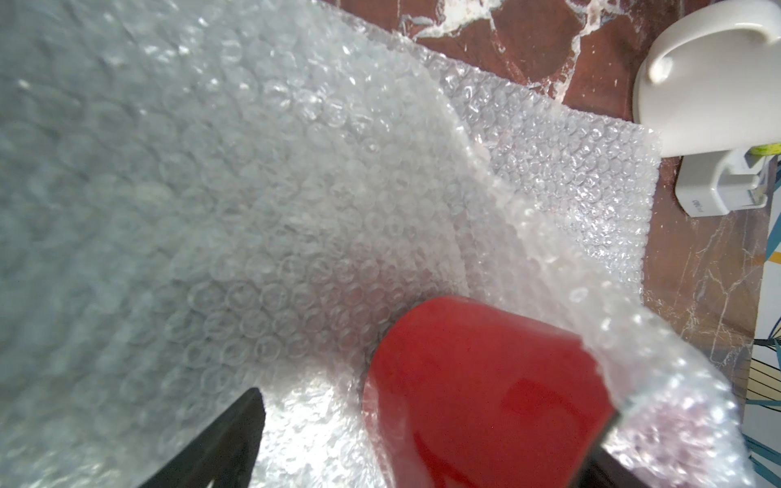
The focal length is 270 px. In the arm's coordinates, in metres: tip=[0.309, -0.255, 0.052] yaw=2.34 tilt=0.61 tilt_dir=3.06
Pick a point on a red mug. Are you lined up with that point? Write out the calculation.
Red mug: pixel (485, 388)
Going straight down, the gripper lands at: (355, 355)
Gap right in the picture ≈ 0.017 m
Gap up in the picture ≈ 0.012 m (measured in the arm's xy plane; from this camera angle, the point appears below the landing spot)
Picture right, in the arm's axes = (cos(yaw), sin(yaw)) = (cos(2.34), sin(2.34)) = (-0.696, 0.718)
Picture up, in the arm's axes = (-sin(yaw), cos(yaw)) = (-0.718, -0.696)
Move = gap right · picture right + gap up · picture up = 0.017 · (-0.696, 0.718) + 0.012 · (-0.718, -0.696) = (-0.020, 0.004) m
Goal = tip + move = (0.309, -0.255) + (-0.020, 0.004) = (0.289, -0.251) m
Length of the move = √((-0.020)² + 0.004²) = 0.02040 m
Lined up (within 0.02 m)? 0.02040 ≥ 0.02, so no
